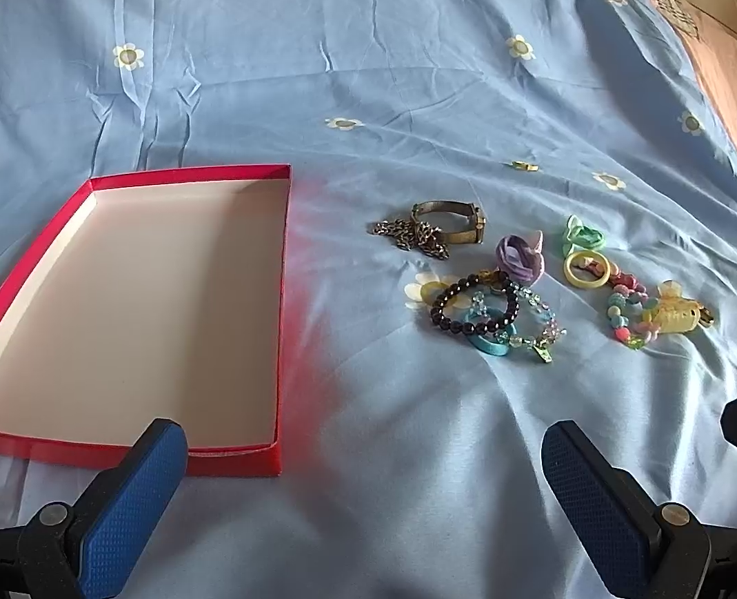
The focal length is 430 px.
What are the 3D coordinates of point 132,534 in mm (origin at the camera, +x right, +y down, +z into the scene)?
(-50, 50, 70)

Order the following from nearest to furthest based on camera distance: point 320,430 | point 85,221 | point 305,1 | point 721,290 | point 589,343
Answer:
point 320,430
point 589,343
point 721,290
point 85,221
point 305,1

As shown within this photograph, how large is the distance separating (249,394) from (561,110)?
2.007 ft

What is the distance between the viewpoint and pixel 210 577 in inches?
5.30

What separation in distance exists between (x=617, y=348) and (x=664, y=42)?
2.337 ft

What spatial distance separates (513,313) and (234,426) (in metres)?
0.180

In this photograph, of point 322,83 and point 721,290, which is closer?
point 721,290

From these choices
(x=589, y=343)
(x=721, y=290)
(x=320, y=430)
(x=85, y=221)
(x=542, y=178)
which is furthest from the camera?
(x=542, y=178)

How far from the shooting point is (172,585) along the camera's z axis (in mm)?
130

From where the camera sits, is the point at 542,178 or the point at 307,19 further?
the point at 307,19

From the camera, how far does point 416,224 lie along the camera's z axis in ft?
1.092

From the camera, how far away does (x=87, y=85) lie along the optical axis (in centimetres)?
44.2

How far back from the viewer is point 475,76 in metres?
0.564

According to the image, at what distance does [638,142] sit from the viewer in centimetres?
55.7

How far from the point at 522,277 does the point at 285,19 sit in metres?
0.512

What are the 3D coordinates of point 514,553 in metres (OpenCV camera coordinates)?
(0.060, 0.104, 0.145)

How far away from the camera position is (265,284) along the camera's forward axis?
0.285 metres

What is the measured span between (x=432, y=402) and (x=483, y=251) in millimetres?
165

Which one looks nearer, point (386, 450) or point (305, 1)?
point (386, 450)

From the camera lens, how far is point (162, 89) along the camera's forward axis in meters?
0.483

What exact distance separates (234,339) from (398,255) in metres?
0.139

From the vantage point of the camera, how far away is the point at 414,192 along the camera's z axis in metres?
0.381

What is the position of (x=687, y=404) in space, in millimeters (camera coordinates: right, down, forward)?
(192, 63, 197)
